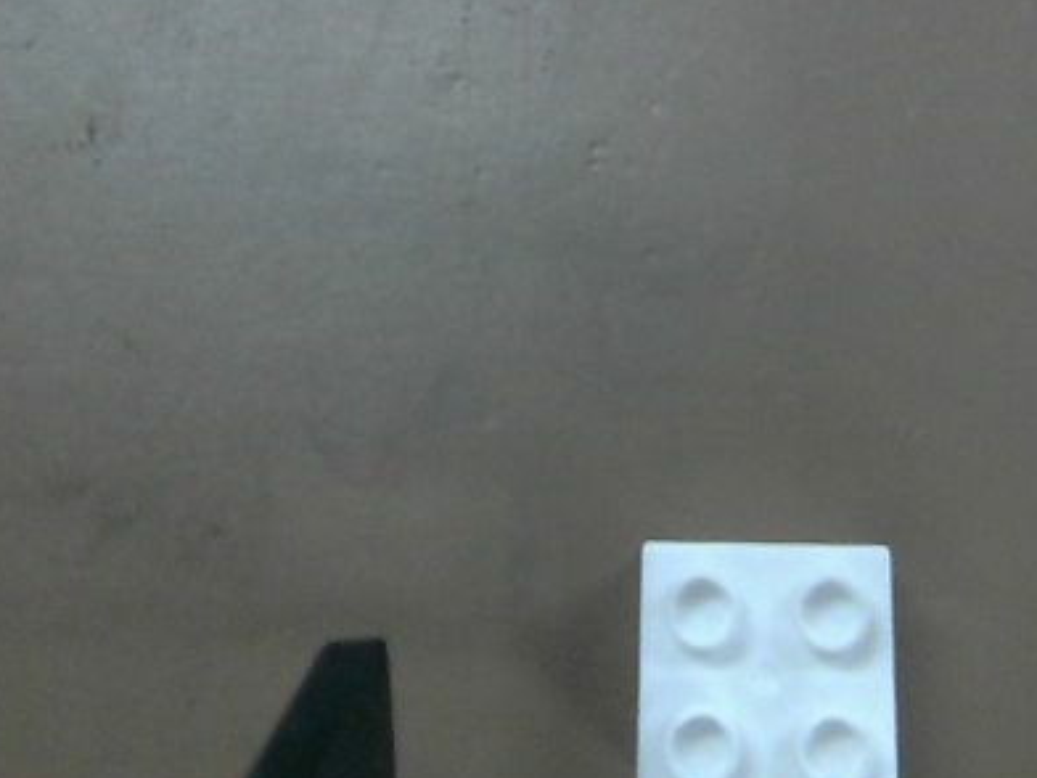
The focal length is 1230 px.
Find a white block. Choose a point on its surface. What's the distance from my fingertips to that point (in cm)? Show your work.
Where the fingertips would meet: at (757, 665), depth ≈ 16.0 cm
White block: at (763, 639), depth ≈ 15.2 cm
Forward = object depth - fingertip depth = 15.2 - 16.0 = -0.8 cm
Right of the fingertips ≈ 0.0 cm
Down from the fingertips ≈ -0.6 cm
Distance = sqrt(forward^2 + right^2 + down^2) = sqrt((-0.8)^2 + 0.0^2 + (-0.6)^2) = 1.0 cm
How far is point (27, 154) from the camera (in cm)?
19.6
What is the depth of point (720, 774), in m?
0.145
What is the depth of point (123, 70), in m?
0.199
